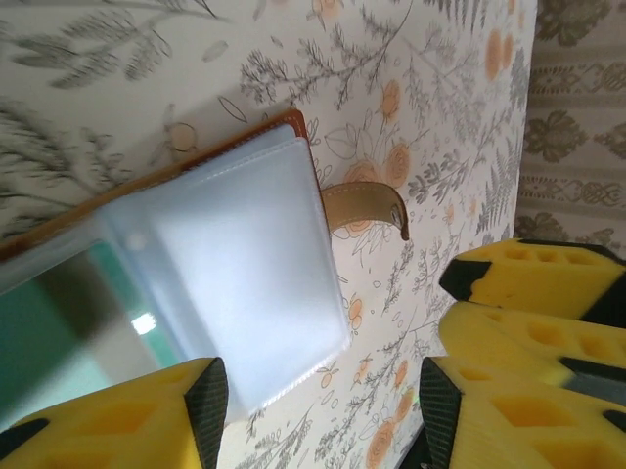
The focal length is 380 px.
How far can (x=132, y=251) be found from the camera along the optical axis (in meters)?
0.10

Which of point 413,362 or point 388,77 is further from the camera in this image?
point 413,362

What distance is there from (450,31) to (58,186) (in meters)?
0.25

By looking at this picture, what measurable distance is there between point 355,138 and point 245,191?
0.08 m

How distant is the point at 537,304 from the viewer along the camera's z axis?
15.5cm

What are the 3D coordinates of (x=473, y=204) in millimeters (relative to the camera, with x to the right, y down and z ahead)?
(147, -28, 353)

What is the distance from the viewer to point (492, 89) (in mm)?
334

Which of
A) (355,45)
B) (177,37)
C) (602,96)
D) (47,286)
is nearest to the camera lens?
(47,286)

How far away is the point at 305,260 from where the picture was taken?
0.509ft

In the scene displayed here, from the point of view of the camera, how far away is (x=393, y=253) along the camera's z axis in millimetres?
245

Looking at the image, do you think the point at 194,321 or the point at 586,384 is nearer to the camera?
the point at 586,384

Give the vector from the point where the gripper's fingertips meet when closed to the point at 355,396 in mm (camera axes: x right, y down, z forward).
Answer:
(23, 68, 148)

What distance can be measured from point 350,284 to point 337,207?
5.1 cm

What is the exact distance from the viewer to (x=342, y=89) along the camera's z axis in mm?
174

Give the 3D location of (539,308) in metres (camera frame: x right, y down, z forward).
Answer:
(0.092, 0.030, 0.155)

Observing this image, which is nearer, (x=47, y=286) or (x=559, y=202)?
(x=47, y=286)

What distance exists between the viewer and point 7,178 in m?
0.09

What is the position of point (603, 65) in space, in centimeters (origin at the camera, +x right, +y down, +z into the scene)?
(32.7, -19.3, 43.0)

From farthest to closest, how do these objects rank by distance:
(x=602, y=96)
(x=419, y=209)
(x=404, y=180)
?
(x=602, y=96)
(x=419, y=209)
(x=404, y=180)

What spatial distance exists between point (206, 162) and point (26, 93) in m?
0.05

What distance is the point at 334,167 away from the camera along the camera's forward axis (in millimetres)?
180

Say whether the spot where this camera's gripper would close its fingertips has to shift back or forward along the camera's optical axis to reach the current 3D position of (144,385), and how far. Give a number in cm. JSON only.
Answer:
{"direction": "back", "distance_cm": 1.8}

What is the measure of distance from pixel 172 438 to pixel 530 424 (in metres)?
0.07

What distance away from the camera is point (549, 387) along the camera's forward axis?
0.07 metres

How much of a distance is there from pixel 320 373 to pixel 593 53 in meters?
0.48

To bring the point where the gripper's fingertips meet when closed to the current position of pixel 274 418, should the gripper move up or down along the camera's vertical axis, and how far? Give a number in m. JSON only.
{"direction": "down", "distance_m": 0.053}

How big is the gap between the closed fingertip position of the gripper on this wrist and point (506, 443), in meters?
0.05
